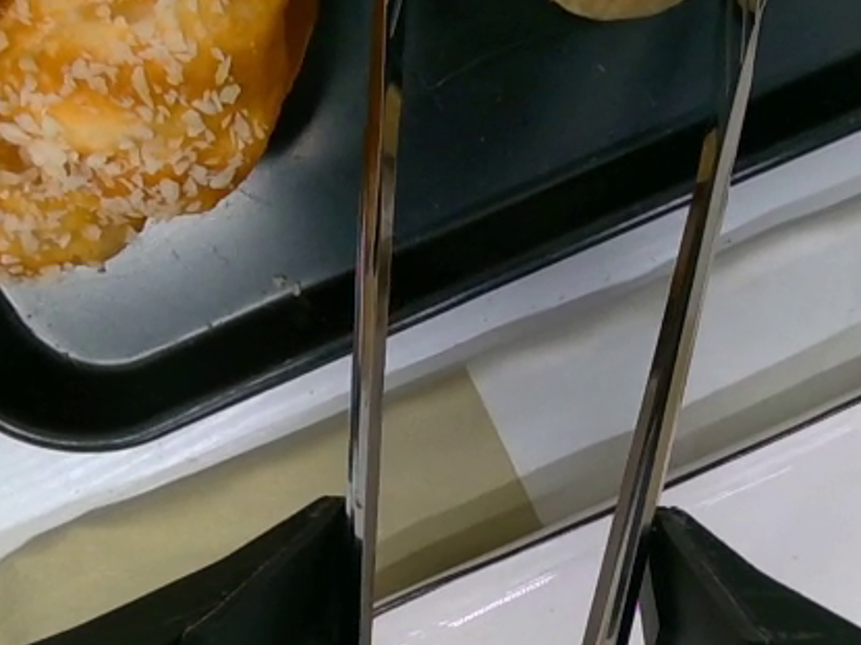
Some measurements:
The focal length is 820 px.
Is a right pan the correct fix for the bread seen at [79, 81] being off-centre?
no
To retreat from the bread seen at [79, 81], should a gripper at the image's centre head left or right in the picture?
right
